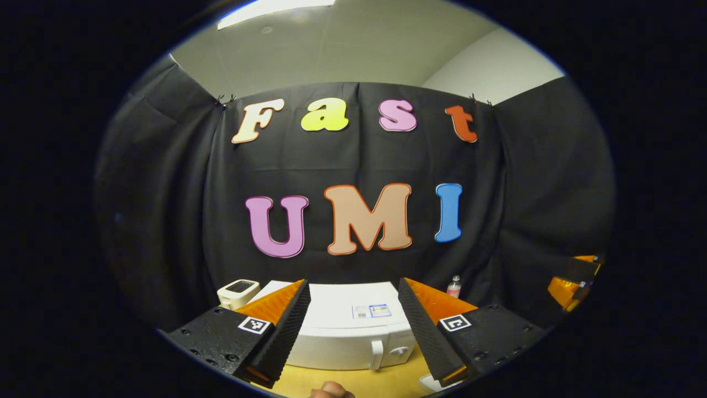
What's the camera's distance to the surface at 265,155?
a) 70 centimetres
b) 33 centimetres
a
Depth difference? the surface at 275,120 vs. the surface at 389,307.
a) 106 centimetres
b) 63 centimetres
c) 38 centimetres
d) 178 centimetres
c
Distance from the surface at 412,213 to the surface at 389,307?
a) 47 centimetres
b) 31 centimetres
a
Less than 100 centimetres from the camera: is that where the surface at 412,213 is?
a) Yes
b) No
a
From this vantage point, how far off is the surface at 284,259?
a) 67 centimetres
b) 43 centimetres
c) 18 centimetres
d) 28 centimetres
a
